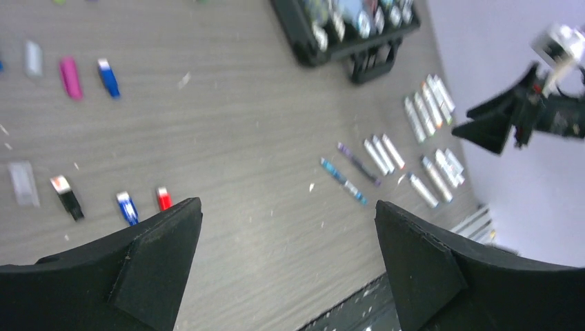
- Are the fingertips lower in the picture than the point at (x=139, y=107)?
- Yes
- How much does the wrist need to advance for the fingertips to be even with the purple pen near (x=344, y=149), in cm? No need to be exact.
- About 28 centimetres
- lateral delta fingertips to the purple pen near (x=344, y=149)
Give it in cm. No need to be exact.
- Right by 9 centimetres
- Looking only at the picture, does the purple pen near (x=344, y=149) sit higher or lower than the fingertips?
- Higher
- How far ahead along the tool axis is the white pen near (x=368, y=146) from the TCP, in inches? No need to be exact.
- About 12 inches
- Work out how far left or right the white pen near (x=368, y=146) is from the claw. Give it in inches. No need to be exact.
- Right by 6 inches
